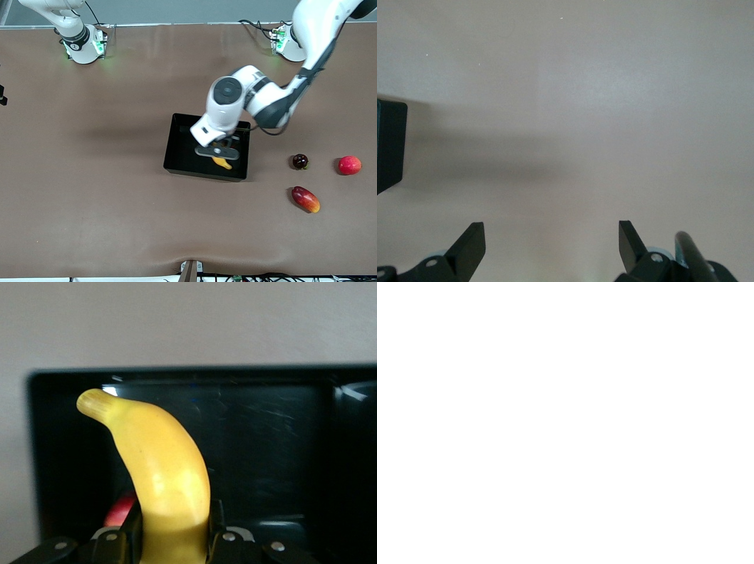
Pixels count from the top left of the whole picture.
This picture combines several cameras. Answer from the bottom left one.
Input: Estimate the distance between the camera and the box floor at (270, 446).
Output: Approx. 33.0 cm.
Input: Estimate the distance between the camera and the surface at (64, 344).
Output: Approx. 32.7 cm.
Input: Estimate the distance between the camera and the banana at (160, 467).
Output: Approx. 13.4 cm.
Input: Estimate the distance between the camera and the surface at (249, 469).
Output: Approx. 33.4 cm.
